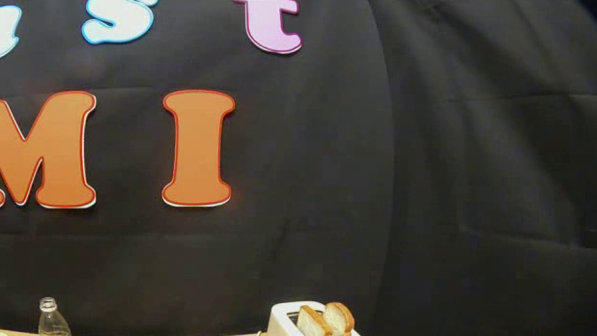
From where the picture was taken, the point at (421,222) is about 0.786 meters away.
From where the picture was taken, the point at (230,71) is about 0.737 meters away.
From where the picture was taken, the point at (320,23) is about 0.895 meters away.
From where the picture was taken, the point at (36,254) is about 0.503 meters away.
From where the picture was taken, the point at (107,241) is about 0.586 meters away.
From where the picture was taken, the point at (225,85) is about 0.730 meters away.
